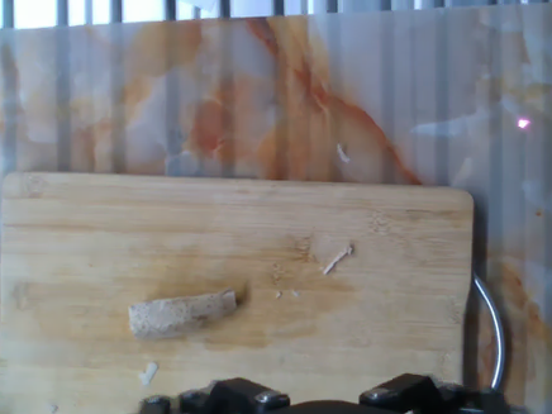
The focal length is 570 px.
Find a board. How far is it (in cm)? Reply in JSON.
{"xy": [119, 241], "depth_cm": 40.9}
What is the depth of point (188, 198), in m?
0.410
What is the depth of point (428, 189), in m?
0.412
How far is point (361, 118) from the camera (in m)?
0.427
